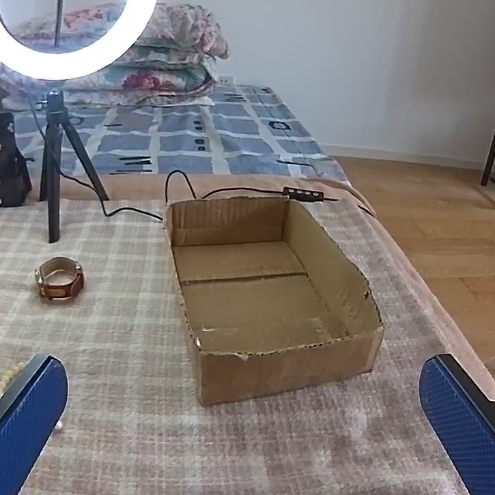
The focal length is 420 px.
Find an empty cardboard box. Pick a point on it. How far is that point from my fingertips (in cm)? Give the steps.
Where the fingertips would meet: at (246, 351), depth ≈ 12.9 cm
Empty cardboard box: at (273, 288), depth ≈ 47.2 cm
Forward = object depth − fingertip depth = 47.2 − 12.9 = 34.3 cm
Right of the fingertips ≈ 3.3 cm
Down from the fingertips ≈ 2.3 cm
Straight-line distance = √(forward² + right² + down²) = √(34.3² + 3.3² + 2.3²) = 34.5 cm
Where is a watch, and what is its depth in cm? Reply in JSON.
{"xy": [61, 279], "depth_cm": 45.6}
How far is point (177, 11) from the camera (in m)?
1.120
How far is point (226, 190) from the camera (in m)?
0.700
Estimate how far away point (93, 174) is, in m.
0.606
